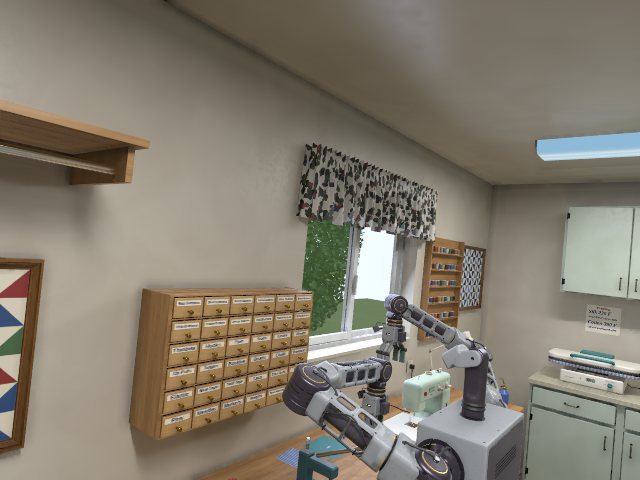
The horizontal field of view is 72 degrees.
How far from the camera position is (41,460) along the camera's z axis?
1.267 metres

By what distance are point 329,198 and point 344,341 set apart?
95.3 centimetres

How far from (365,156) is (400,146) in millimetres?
416

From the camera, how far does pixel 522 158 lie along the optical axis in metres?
3.126

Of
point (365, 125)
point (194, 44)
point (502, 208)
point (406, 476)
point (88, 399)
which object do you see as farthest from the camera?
point (502, 208)

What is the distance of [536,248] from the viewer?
3.944 m

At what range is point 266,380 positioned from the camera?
171.8 cm

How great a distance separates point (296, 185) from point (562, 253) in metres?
2.865

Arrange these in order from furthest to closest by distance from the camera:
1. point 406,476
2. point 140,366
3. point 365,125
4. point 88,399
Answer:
point 365,125
point 140,366
point 88,399
point 406,476

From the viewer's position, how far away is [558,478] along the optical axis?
3.166m

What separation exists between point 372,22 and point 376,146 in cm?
110.5

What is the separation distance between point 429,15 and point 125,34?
0.975 metres

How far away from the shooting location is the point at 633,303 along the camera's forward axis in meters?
3.472

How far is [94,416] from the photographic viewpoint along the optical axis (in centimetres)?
137.8

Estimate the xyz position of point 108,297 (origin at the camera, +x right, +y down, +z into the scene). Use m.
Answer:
(-0.673, 0.183, 1.390)

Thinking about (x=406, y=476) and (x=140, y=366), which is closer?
(x=406, y=476)

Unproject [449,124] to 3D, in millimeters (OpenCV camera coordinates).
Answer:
(746, -665, 2514)

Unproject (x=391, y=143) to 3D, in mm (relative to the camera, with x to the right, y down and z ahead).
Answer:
(442, -597, 2700)

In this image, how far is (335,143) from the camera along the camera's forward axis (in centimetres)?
226.1

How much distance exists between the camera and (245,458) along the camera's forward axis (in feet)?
6.143

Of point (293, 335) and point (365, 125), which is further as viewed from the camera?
point (365, 125)

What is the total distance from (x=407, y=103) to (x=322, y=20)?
853 mm

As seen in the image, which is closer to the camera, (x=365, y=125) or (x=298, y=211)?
(x=298, y=211)
